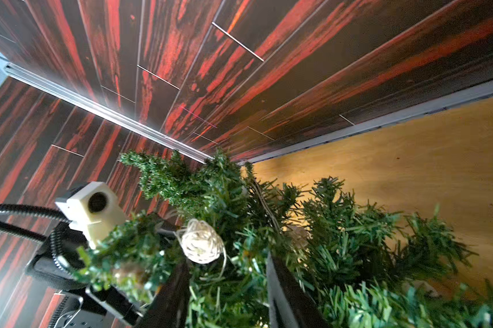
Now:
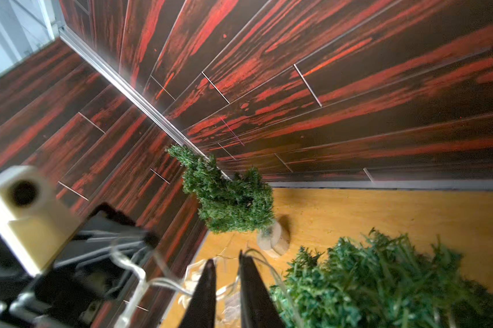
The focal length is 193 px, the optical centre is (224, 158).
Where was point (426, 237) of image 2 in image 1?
[413, 174]
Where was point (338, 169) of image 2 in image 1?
[315, 123]
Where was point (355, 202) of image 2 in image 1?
[338, 154]
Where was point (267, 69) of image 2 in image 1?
[191, 39]
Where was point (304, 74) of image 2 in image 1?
[228, 30]
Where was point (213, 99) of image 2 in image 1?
[164, 90]
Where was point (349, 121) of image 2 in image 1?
[300, 68]
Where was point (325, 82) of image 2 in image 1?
[253, 31]
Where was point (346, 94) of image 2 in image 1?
[281, 37]
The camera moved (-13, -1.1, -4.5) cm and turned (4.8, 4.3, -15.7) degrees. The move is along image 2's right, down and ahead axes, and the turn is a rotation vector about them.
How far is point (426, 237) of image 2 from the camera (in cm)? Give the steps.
In image 1: (413, 174)
Lens distortion: small, but non-square pixels can throw off triangulation
Estimated depth ≈ 38.1 cm
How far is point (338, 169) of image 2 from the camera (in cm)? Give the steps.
In image 1: (315, 123)
Lens distortion: small
With the camera's turn undone = (315, 123) rotated by (-4.8, -4.3, 15.7) degrees = (301, 163)
Disparity in x = 301 − 338 = -37 px
Pixels from centre = 301 − 224 = 77 px
Depth = (focal length × move right − pixels from centre × move ahead) / disparity = (193 × (-13) − 77 × (-4.5)) / (-37) = (-2509 − (-346.5)) / (-37) = -2162.5 / (-37) = 58.4 cm
